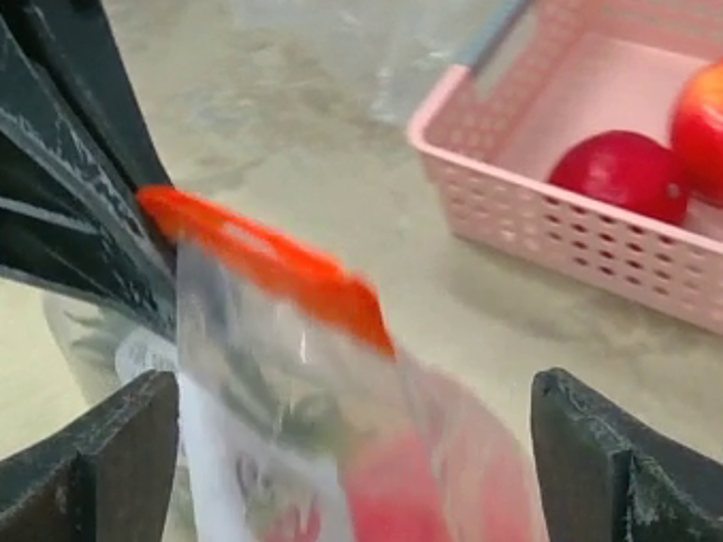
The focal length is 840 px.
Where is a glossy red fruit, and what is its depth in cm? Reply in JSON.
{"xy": [628, 169], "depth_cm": 41.9}
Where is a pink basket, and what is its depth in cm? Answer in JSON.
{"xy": [617, 13], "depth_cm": 55.2}
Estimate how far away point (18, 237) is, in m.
0.212
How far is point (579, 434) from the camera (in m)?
0.117
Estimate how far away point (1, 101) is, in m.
0.173
